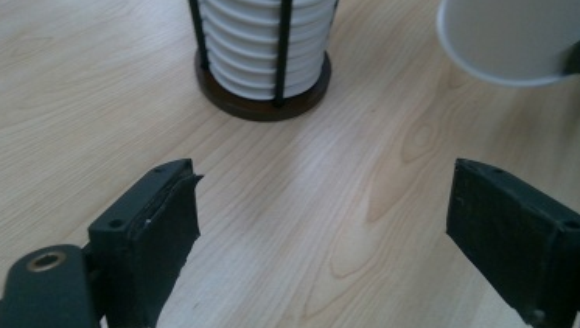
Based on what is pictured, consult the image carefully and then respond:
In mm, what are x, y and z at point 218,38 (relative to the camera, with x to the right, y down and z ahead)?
(-45, -80, 211)

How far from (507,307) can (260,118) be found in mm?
192

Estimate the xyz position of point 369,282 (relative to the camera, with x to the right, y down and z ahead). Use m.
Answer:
(0.045, 0.068, 0.194)

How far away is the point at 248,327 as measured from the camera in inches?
6.88

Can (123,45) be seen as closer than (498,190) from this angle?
No

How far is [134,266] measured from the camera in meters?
0.07

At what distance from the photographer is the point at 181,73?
26.2 centimetres

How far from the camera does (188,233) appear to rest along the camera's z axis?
0.296ft

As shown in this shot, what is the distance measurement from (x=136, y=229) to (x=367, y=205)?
174 millimetres

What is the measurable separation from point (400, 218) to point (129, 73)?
22.4cm

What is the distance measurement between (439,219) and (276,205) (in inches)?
4.20

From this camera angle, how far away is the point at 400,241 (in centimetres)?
20.9

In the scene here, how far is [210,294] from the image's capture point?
0.18 m

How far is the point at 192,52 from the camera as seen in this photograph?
0.907 feet

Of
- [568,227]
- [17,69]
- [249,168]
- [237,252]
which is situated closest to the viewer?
[568,227]

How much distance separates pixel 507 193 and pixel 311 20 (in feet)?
0.51

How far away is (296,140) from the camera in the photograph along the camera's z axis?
0.24 metres

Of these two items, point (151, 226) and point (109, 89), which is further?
point (109, 89)

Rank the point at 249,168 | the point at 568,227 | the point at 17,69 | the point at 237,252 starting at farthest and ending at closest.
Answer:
the point at 17,69, the point at 249,168, the point at 237,252, the point at 568,227

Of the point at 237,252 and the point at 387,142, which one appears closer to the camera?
the point at 237,252

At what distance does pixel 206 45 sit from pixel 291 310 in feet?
0.59

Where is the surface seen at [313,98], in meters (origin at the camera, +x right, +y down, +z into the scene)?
(0.017, -0.049, 0.251)

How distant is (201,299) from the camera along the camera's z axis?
0.18 m
